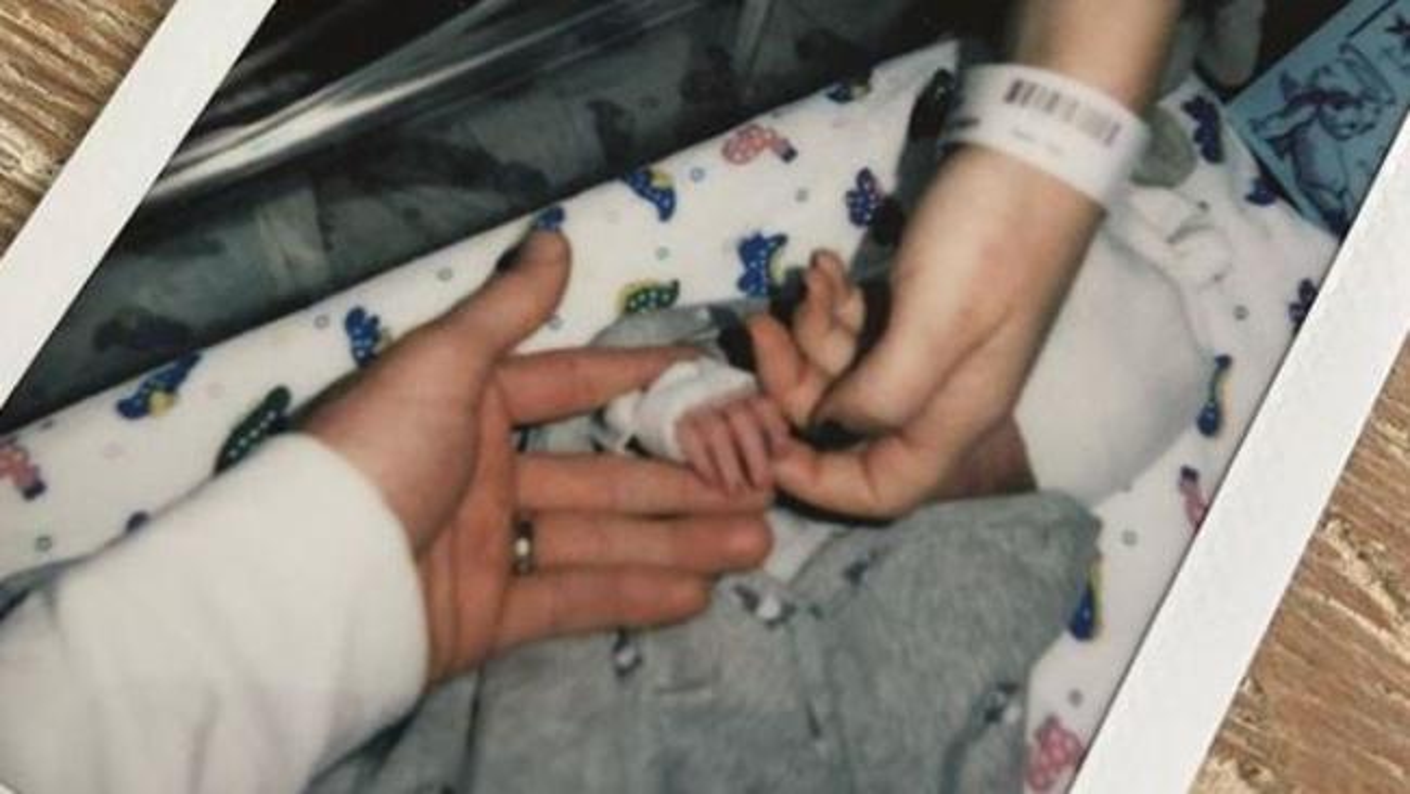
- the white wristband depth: 755 millimetres.
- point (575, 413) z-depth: 746 millimetres.
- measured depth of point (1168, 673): 738 millimetres.
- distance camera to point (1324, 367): 763 millimetres.
